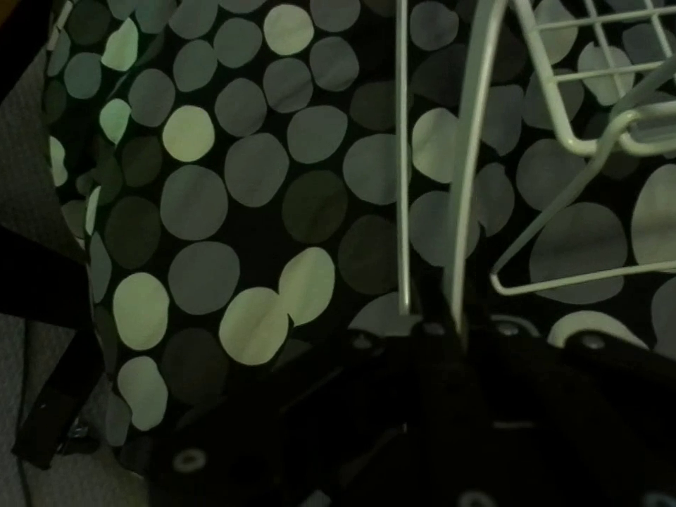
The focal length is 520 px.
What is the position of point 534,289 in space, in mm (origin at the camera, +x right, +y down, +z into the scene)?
(144, 26, 377)

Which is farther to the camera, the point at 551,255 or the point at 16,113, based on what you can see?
the point at 16,113

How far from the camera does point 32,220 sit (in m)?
1.182

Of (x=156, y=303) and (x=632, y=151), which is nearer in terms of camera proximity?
(x=632, y=151)

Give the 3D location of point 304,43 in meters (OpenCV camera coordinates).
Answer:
(-0.026, -0.163, 0.402)

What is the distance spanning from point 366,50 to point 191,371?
28.0cm

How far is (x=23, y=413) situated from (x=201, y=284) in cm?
95.2

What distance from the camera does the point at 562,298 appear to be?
1.220 feet

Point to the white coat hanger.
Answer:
(472,147)

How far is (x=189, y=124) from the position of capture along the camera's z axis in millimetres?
395

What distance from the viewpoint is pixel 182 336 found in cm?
37.8

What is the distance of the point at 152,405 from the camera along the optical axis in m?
0.388

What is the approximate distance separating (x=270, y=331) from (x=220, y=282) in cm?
5.2

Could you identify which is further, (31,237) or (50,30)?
(31,237)

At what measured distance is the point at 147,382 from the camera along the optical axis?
38.8 cm

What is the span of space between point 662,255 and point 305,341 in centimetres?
27.3

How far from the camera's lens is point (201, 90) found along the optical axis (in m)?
0.399

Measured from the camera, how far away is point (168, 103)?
1.318 feet
